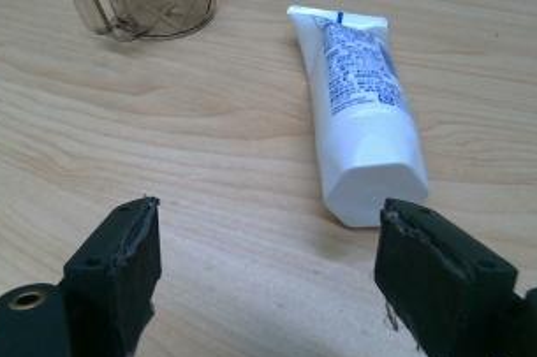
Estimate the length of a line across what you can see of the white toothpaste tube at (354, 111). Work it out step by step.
Physical size ~ 3.6 cm
Edge pixels: (314, 119), (408, 102)
Size in the image = sqrt((408 - 314)**2 + (119 - 102)**2) = 96 px
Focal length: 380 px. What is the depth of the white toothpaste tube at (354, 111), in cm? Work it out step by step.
Depth = focal length * physical size / size in the image = 380 * 3.6 / 96 = 14.2 cm
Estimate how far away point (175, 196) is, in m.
0.17
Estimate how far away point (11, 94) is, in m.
0.23
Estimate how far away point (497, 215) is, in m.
0.16
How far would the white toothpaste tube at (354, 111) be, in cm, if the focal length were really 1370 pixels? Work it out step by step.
Depth = focal length * physical size / size in the image = 1370 * 3.6 / 96 = 51.4 cm
